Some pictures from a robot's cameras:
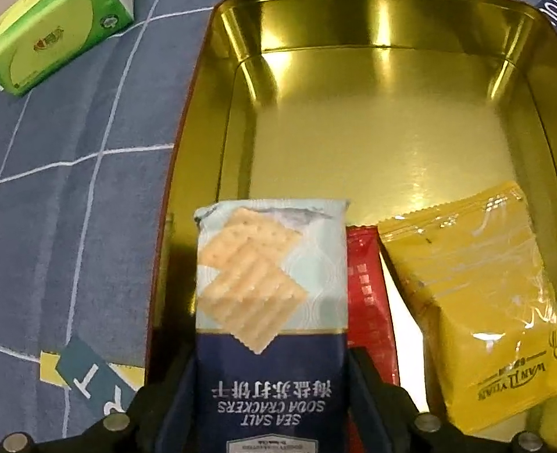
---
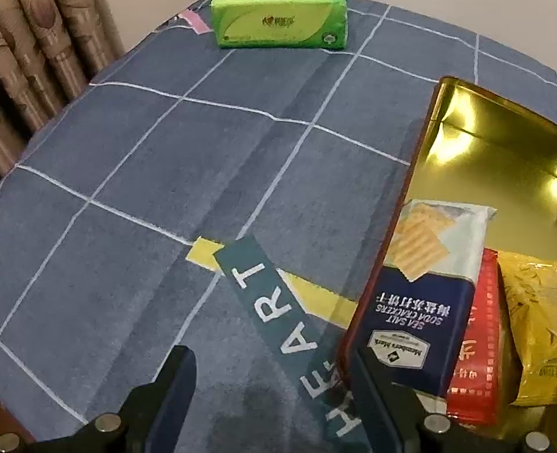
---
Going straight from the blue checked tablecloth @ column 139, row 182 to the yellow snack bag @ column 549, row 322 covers 29 cm.
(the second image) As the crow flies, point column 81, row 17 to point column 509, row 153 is 81 cm.
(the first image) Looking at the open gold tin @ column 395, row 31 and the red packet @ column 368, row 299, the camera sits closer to the red packet.
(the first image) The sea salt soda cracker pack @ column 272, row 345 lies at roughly 10 cm from the camera.
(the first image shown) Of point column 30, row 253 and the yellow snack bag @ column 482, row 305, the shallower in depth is the yellow snack bag @ column 482, row 305.
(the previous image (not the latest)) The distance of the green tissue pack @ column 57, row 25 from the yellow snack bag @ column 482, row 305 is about 33 cm.
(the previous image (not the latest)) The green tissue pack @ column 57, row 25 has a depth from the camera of 21 cm.
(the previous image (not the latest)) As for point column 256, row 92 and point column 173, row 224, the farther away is point column 256, row 92.
